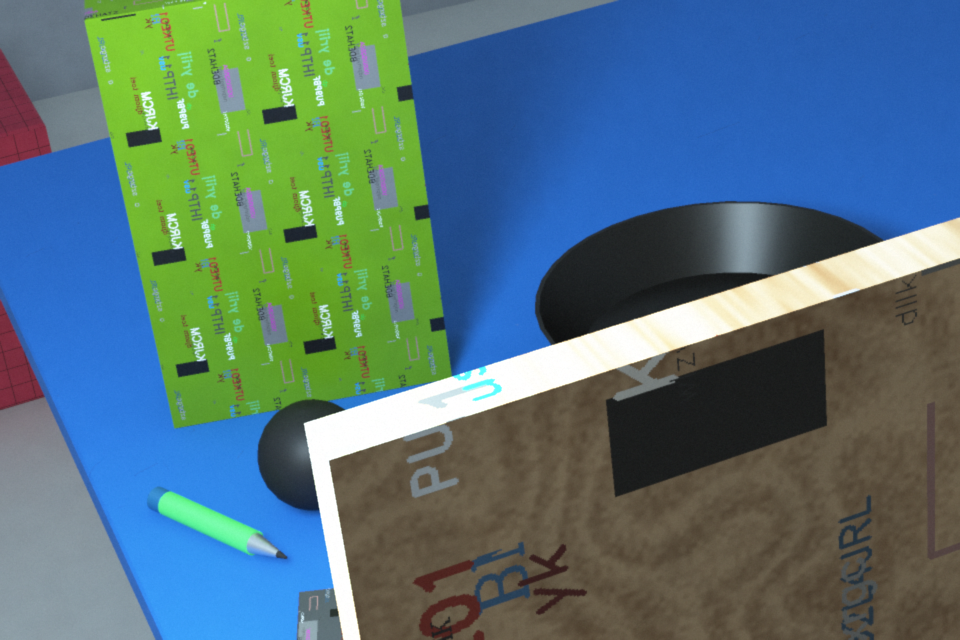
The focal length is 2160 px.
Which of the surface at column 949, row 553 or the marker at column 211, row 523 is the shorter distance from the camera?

The surface at column 949, row 553.

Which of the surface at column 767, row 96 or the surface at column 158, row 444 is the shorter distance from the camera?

The surface at column 158, row 444.

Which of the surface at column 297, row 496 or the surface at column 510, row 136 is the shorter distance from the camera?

The surface at column 297, row 496.

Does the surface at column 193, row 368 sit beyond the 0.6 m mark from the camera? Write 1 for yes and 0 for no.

1

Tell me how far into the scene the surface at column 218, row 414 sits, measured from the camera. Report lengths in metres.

About 1.40 m.

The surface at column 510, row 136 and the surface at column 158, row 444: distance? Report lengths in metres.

About 0.46 m.

